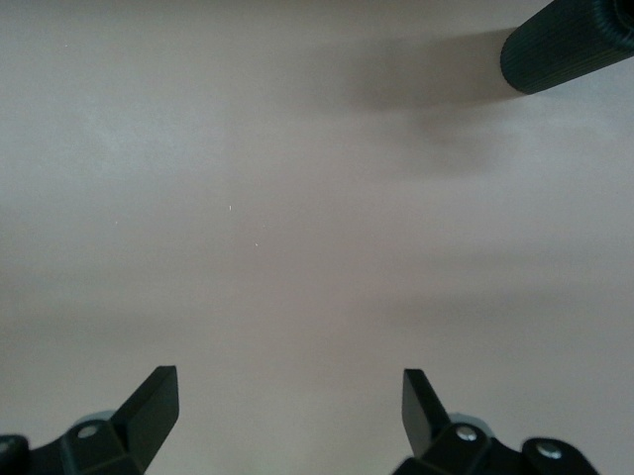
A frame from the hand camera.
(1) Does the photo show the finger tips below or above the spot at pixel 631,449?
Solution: Above.
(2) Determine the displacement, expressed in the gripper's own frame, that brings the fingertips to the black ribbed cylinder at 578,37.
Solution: Right 0.275 meters, up 0.237 meters, forward 0.247 meters.
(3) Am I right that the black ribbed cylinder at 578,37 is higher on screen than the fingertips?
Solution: Yes.
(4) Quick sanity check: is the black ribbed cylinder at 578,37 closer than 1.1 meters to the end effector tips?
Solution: Yes.
